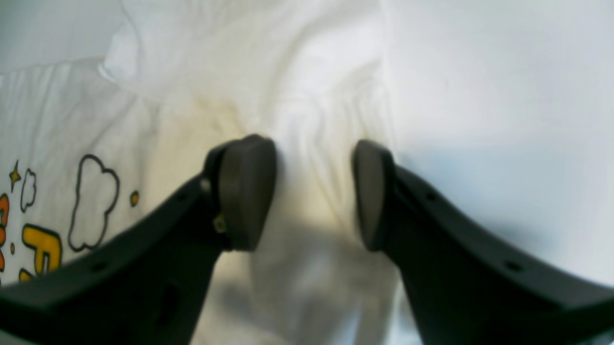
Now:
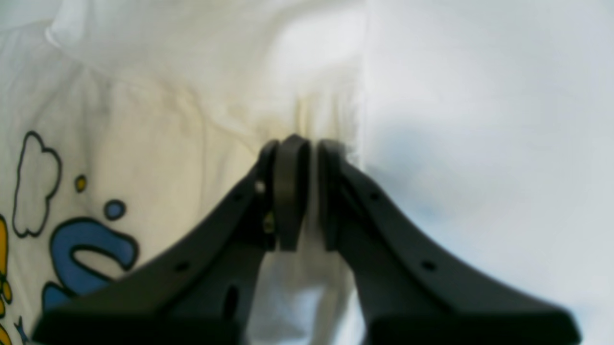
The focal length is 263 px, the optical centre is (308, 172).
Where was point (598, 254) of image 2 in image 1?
out of view
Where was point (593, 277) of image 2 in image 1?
out of view
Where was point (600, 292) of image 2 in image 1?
out of view
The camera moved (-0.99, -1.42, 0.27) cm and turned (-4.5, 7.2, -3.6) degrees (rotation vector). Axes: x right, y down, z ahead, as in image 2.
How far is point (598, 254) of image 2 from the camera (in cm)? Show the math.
In image 1: out of view, so can't triangulate
Depth by eye ≈ 9.1 cm
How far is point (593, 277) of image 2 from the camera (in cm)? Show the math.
In image 1: out of view, so can't triangulate
Depth by eye ≈ 9.1 cm
